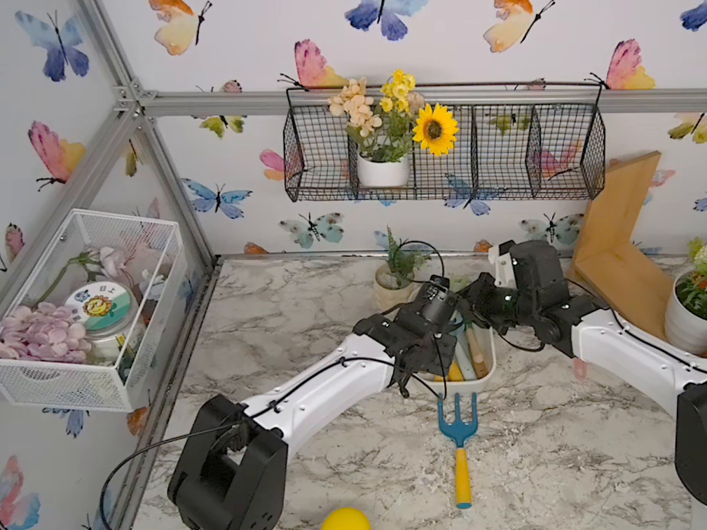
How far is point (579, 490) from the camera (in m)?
0.892
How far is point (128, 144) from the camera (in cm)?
98.0
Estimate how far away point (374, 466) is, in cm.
91.8
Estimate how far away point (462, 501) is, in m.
0.870
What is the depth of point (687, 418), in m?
0.515
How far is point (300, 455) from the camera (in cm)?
93.3
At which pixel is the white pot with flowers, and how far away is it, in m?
(382, 127), 0.881 m
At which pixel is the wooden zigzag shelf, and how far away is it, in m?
(635, 282), 1.089 m
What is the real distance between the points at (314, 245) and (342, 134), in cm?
40.9
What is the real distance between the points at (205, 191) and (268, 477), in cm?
84.7
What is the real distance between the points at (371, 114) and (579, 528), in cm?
74.9
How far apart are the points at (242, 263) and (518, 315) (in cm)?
73.9
